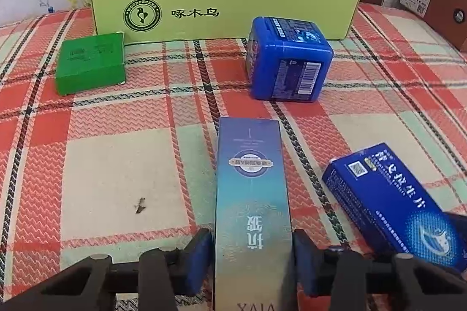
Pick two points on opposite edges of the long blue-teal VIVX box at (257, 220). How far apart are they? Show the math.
Physical size: about 3.6 cm
Edges: (215, 220), (291, 220)
Apparent size = 291 - 215 = 76 px
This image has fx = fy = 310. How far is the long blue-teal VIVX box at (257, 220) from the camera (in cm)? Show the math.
Distance from the camera = focal length * physical size / apparent size = 310 * 3.6 / 76 = 14.7 cm
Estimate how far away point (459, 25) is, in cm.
39.2
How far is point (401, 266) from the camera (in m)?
0.09
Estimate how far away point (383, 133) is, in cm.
25.1
